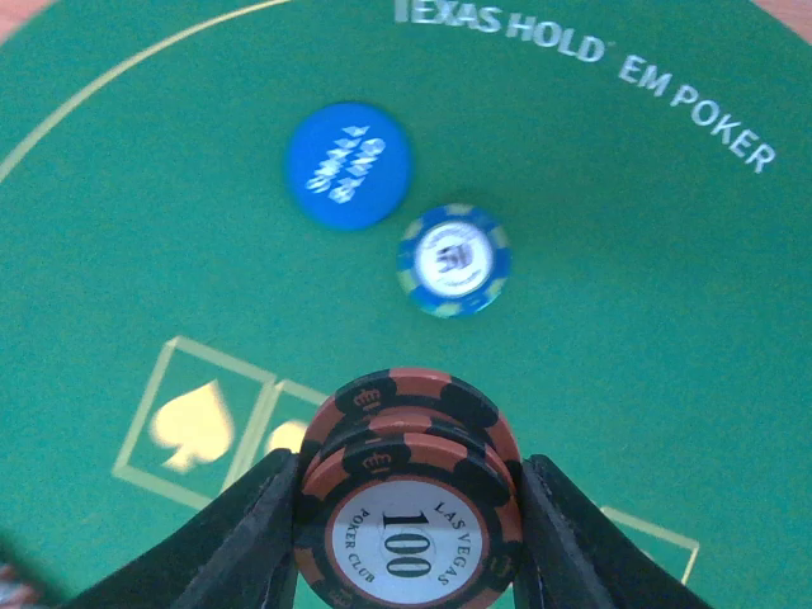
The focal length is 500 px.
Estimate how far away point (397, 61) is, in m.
0.195
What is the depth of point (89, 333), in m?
0.191
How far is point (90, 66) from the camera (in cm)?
19.3
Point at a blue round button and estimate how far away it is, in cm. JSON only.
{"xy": [348, 155], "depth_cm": 19.1}
